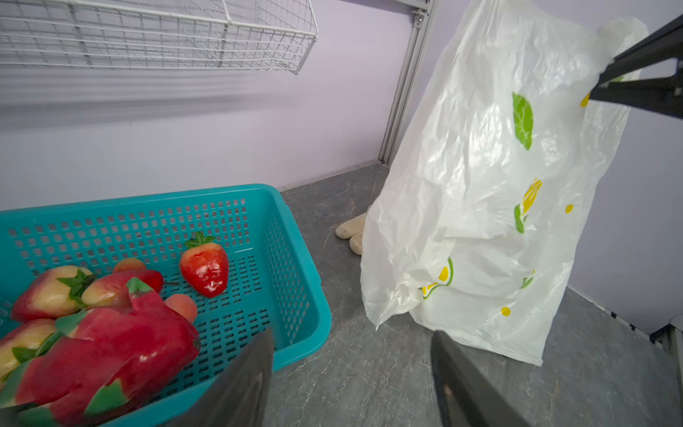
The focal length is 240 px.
In the camera view, which side of the large red fruit located at <205, 264>, right or left, faces away from the gripper?
left
If the gripper shifted slightly right, as seen from its camera, would its distance to the large red fruit located at <205, 264> become smaller or larger?
larger
The teal basket located at <89, 235> sits toward which compass direction, west or east, if this photo was taken with the camera level and looking north?
west
Suppose the robot wants the teal basket located at <89, 235> to leave its view as fast as possible. Should it rotate the camera right or left?
right
